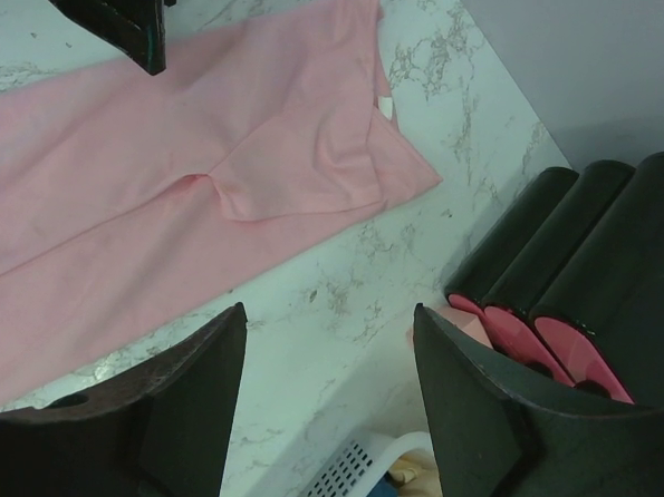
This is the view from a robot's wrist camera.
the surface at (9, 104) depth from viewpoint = 32.3 cm
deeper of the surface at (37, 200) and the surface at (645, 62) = the surface at (645, 62)
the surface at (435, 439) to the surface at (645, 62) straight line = 43.0 cm
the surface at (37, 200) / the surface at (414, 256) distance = 34.6 cm
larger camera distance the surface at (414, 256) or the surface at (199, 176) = the surface at (414, 256)
